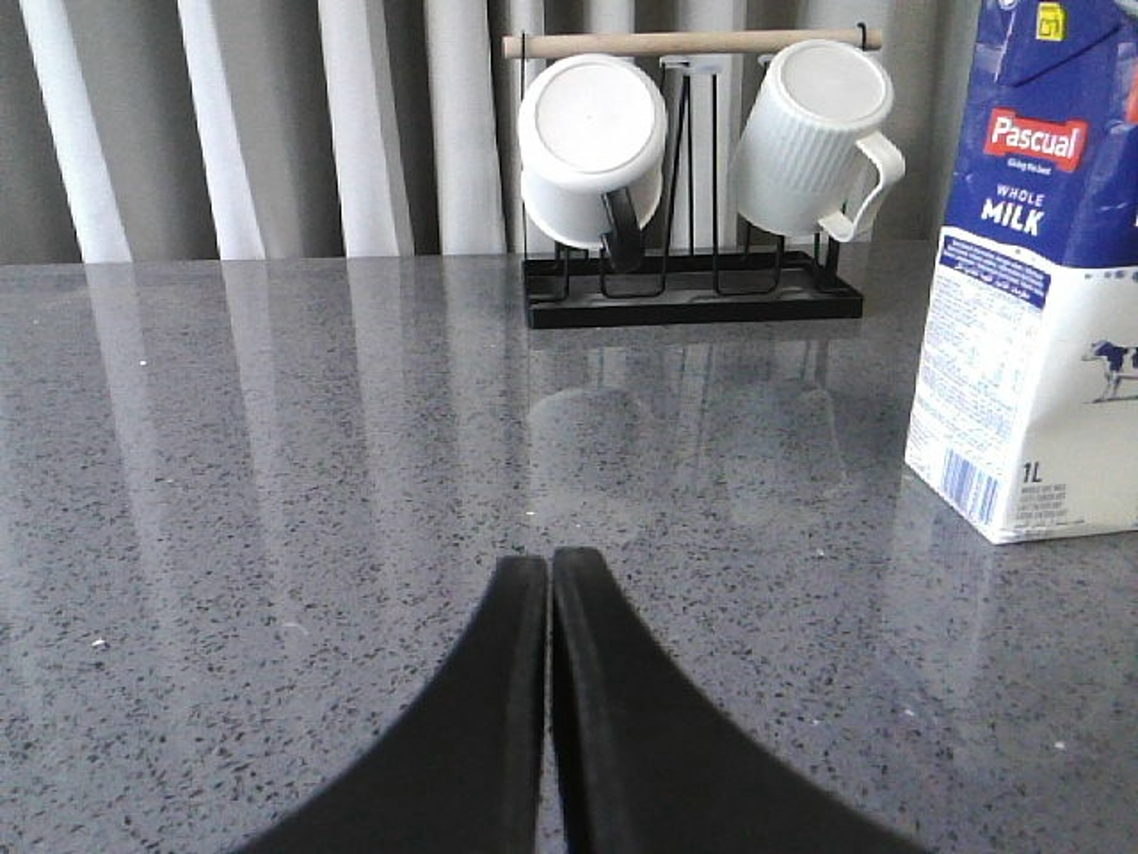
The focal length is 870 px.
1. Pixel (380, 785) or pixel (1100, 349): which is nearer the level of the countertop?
pixel (1100, 349)
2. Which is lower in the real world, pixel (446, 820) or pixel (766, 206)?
pixel (766, 206)
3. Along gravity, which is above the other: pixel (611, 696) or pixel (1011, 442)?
pixel (611, 696)
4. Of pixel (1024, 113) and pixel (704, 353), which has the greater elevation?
pixel (1024, 113)
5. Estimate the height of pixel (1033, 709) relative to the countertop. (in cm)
0.0cm
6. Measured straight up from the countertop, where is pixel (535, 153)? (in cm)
11.6cm
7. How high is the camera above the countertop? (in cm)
18.9cm
